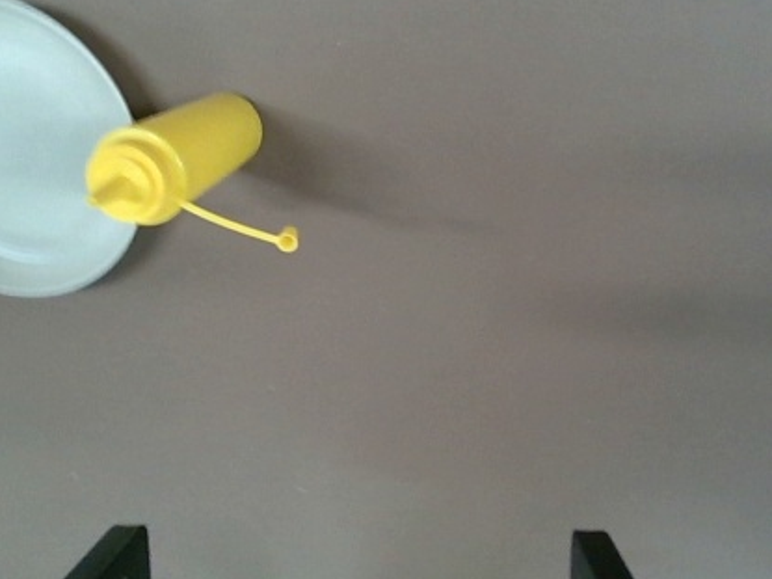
[INFO] the yellow mustard bottle seen at (186, 157) left/right of gripper: Left.
[INFO] the yellow mustard bottle seen at (186, 157) vert. offset from the gripper's centerline, wrist cam: 9.8 cm up.
[INFO] TCP to the yellow mustard bottle seen at (186, 157) along tool axis: 18.8 cm.
